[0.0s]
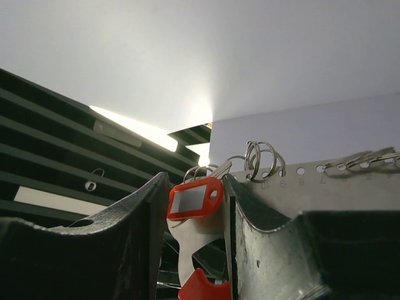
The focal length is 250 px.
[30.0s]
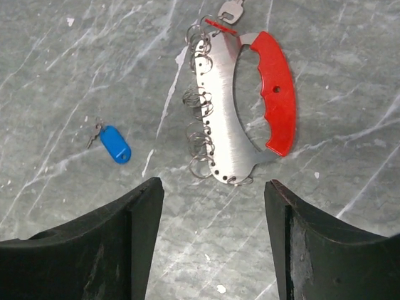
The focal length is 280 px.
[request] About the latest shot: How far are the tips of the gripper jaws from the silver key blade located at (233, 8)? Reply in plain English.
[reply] Close to 20.1 cm.
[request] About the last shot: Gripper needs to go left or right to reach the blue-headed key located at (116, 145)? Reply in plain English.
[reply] The blue-headed key located at (116, 145)? left.
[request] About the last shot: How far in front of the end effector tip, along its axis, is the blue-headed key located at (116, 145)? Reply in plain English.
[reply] 11.3 cm along the approach axis.
